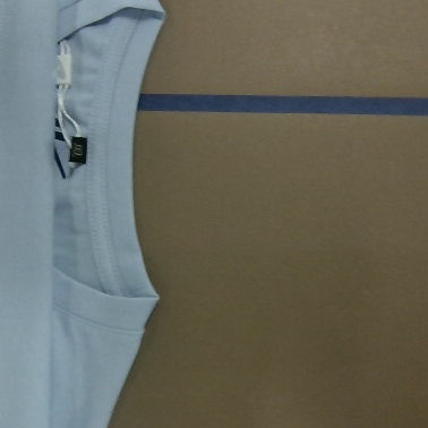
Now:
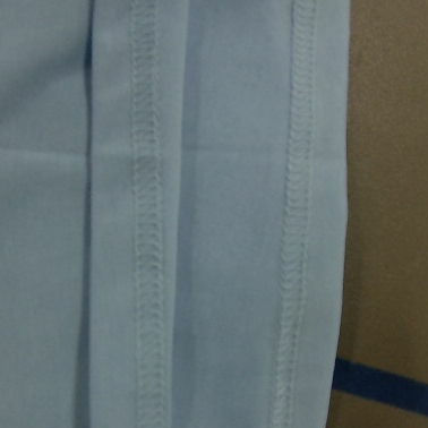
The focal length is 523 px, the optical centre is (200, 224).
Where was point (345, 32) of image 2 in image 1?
out of view
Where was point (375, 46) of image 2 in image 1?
out of view
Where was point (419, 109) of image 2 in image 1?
out of view
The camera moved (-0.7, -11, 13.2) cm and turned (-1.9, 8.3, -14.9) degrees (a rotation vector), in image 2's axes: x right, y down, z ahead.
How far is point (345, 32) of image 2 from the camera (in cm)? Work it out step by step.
In image 1: out of view, so can't triangulate
Estimated depth ≈ 16.4 cm
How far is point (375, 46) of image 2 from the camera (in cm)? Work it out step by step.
In image 1: out of view, so can't triangulate
Estimated depth ≈ 16.8 cm
